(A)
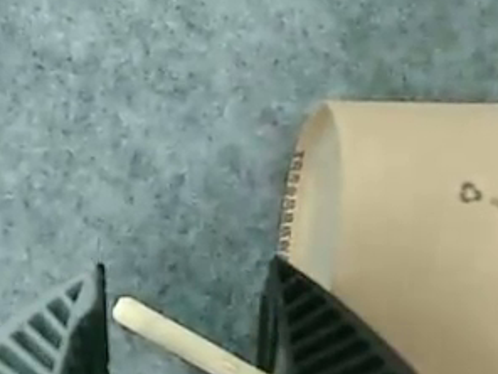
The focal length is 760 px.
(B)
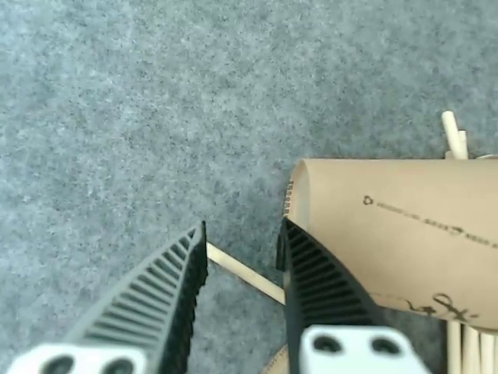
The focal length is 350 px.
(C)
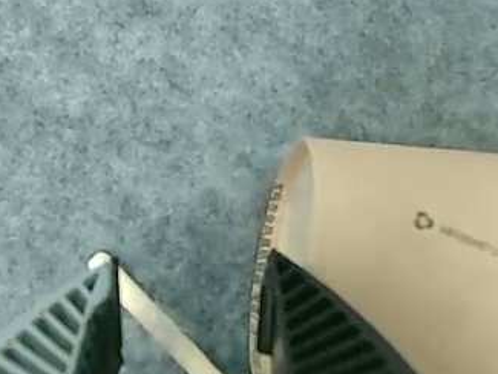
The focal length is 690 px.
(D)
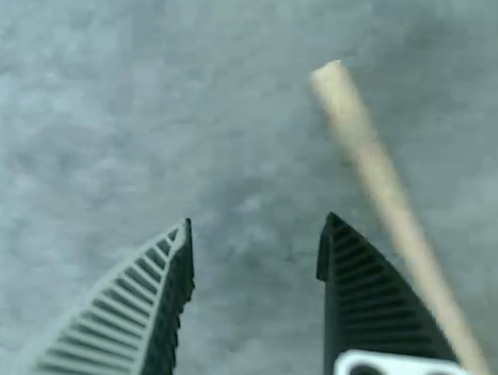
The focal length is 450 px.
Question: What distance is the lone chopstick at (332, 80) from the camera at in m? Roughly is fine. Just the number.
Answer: 0.15

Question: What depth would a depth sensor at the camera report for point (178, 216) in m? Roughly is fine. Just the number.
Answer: 0.15

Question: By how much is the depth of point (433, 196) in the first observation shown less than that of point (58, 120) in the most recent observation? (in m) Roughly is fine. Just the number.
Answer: 0.02

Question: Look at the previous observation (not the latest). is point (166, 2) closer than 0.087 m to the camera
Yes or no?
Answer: no

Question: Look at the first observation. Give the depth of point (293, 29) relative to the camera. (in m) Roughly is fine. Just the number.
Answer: 0.17

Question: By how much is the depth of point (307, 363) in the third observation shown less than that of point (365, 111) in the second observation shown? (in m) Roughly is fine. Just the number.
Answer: 0.08

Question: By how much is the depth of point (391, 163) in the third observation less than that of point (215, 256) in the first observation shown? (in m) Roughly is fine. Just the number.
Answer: 0.02

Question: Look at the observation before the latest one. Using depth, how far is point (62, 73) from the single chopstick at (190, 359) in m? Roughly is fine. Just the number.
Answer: 0.07

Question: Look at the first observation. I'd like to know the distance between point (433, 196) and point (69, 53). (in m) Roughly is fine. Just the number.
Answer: 0.08

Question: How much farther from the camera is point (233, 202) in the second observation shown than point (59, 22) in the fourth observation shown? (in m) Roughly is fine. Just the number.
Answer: 0.02

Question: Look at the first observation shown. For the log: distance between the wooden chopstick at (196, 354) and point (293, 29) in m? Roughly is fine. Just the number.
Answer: 0.07

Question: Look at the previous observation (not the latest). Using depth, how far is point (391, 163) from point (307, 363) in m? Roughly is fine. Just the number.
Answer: 0.05

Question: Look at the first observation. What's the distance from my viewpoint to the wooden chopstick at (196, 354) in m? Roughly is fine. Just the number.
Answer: 0.16

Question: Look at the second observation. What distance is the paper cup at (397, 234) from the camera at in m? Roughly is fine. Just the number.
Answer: 0.12

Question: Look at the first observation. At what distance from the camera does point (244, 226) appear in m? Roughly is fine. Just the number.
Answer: 0.16

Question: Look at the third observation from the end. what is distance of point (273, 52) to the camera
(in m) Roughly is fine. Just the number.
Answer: 0.17

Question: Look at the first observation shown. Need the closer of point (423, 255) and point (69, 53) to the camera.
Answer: point (423, 255)

